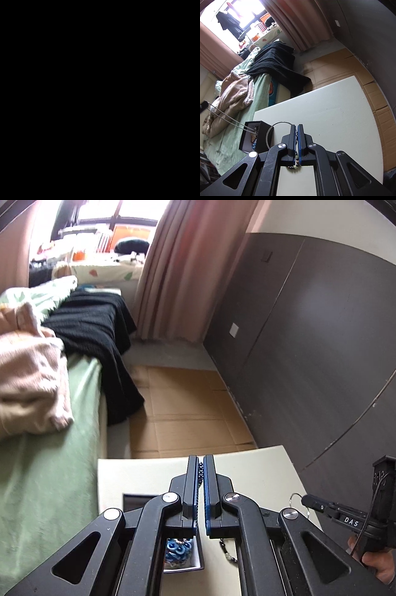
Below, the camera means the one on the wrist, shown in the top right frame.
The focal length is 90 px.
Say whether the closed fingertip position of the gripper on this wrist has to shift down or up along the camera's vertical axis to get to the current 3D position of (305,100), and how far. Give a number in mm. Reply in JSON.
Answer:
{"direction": "up", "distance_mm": 38}

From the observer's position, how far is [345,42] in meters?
0.922

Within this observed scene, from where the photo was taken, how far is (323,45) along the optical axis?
1.279 metres

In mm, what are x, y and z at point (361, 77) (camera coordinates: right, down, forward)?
(573, -196, 677)

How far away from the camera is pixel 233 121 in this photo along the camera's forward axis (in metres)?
0.498

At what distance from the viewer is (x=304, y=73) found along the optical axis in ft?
3.683

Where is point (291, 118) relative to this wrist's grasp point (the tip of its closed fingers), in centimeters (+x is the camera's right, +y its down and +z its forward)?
(-1.6, 1.9, 15.1)

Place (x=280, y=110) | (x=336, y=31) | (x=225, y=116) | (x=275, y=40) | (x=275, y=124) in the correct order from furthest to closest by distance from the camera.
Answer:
(x=275, y=40), (x=336, y=31), (x=225, y=116), (x=280, y=110), (x=275, y=124)

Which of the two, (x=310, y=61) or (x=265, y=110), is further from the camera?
(x=310, y=61)

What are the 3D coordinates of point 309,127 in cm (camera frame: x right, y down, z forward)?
(2.9, 7.6, 23.4)

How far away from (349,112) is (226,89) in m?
0.775

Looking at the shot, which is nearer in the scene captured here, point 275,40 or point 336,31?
point 336,31

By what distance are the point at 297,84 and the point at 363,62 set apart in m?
0.716

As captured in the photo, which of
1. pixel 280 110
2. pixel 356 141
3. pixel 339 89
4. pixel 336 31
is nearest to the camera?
pixel 356 141

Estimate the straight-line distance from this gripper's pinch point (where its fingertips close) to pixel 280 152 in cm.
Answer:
5.9

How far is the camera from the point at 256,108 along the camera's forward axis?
448mm

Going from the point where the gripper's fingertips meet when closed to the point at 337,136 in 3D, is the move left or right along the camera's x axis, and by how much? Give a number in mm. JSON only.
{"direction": "right", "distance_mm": 92}

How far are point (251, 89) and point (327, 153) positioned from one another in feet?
1.988

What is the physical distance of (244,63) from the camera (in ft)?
3.430

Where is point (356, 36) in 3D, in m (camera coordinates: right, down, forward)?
(0.520, -0.554, 0.563)

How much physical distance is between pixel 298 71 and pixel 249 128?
3.407ft

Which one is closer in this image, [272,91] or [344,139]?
[344,139]

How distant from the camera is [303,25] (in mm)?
1077

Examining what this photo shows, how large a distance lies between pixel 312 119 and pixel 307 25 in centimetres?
140.1

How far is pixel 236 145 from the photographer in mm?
348

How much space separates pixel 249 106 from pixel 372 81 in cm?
94.4

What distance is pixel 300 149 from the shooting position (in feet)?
0.240
